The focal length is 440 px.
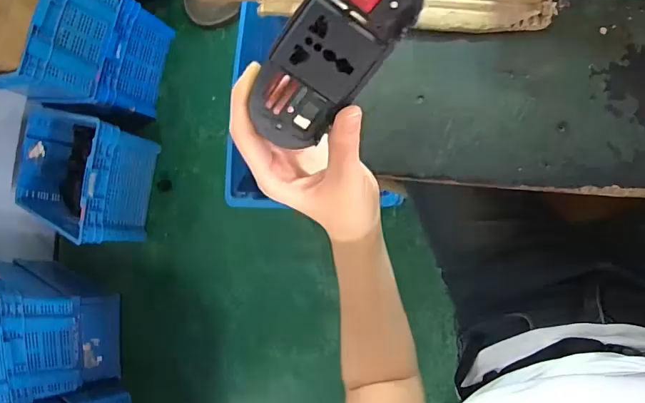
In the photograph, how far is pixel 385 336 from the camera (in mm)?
351

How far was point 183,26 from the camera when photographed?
1.455m

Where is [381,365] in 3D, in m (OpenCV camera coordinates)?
(0.046, 0.144, 0.362)

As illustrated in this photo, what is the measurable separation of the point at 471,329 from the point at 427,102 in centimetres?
27.2

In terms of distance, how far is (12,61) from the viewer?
0.944 metres

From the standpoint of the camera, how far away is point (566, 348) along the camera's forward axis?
0.352m

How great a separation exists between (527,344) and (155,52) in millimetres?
1462

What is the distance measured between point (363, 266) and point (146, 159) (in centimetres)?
125.2

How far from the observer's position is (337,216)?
263mm

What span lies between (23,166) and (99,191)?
1.725 ft

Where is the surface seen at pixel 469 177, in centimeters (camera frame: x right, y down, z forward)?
(11.2, -1.7, 32.2)

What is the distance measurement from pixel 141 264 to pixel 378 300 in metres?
1.396

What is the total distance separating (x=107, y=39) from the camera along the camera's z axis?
122.9 cm

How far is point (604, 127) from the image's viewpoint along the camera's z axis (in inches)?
10.97

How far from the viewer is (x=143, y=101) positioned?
1377 millimetres

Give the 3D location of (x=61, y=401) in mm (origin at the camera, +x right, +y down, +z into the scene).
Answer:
(-942, 744, 1238)

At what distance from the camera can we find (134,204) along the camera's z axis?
4.564ft
